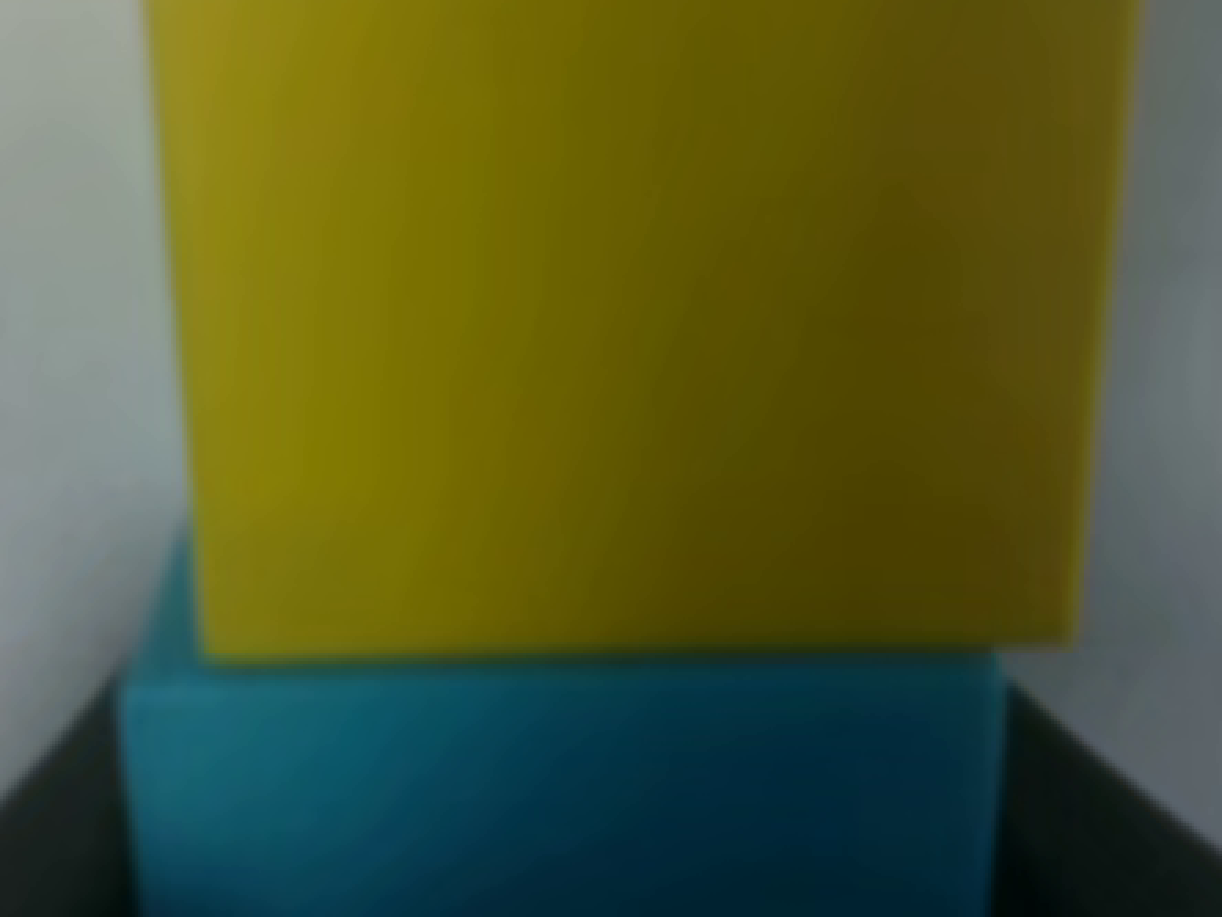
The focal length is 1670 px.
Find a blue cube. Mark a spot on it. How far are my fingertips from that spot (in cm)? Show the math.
Where the fingertips would meet: at (503, 676), depth ≈ 12.0 cm
Blue cube: at (560, 808), depth ≈ 8.5 cm
Forward = object depth - fingertip depth = 8.5 - 12.0 = -3.5 cm
Right of the fingertips ≈ 0.2 cm
Down from the fingertips ≈ -0.2 cm
Straight-line distance = √(forward² + right² + down²) = √((-3.5)² + 0.2² + (-0.2)²) = 3.5 cm
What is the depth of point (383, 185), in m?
0.07
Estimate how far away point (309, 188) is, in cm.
7.5
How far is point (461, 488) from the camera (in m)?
0.08
